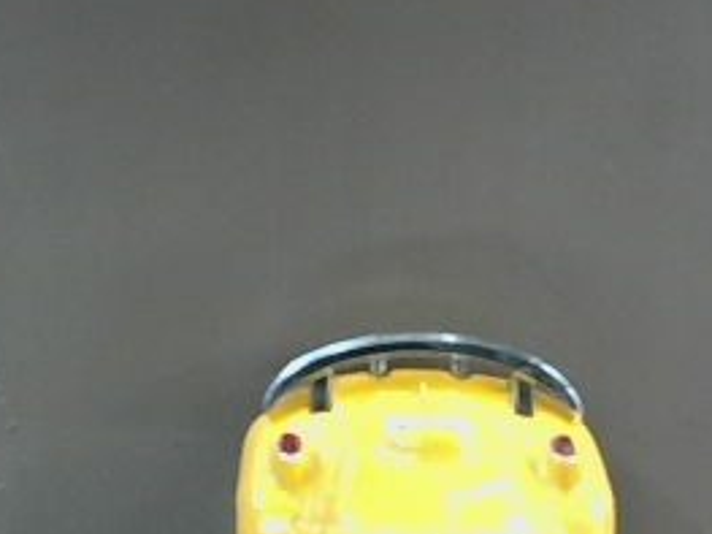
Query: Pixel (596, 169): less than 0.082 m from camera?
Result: No
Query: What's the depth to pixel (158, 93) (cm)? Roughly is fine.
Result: About 17 cm
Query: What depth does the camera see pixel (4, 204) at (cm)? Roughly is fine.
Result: About 17 cm
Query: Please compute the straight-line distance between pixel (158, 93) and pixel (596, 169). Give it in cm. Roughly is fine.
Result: About 6 cm
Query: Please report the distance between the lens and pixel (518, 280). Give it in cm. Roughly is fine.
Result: About 17 cm
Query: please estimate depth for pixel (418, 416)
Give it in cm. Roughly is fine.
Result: About 15 cm
